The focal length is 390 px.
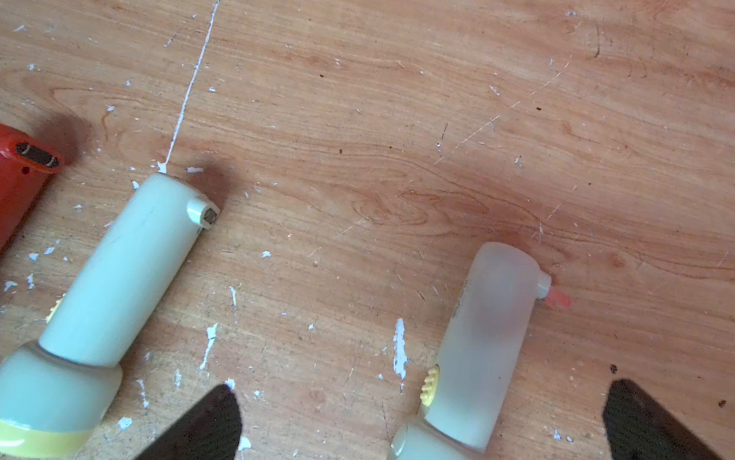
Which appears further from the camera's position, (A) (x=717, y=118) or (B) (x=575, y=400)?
(A) (x=717, y=118)

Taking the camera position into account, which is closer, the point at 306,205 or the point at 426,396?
the point at 426,396

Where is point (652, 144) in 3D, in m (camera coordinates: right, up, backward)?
(0.190, 0.052, -0.228)

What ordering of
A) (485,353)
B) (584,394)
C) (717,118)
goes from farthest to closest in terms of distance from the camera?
1. (717,118)
2. (584,394)
3. (485,353)

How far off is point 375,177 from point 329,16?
0.120m

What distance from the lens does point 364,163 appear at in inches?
9.66

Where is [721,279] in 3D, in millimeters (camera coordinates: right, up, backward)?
(213, -29, -208)

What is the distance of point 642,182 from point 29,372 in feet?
1.087

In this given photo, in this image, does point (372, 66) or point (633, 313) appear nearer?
point (633, 313)

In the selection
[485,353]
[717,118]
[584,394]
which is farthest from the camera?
[717,118]

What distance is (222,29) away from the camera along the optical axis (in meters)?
0.276

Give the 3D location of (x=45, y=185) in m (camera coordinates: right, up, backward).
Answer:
(-0.192, 0.027, -0.263)

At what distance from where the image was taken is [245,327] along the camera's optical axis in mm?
233

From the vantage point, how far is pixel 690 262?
0.211 m

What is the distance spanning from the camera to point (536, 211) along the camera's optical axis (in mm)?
228

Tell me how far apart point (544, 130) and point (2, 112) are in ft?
1.155

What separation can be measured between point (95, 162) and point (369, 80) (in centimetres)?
17.6

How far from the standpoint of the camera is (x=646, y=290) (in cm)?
21.1

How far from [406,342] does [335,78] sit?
165mm

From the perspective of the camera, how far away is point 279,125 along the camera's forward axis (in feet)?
0.841

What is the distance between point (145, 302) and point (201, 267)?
0.033 meters

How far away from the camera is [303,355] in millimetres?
226

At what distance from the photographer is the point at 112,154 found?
0.263 metres
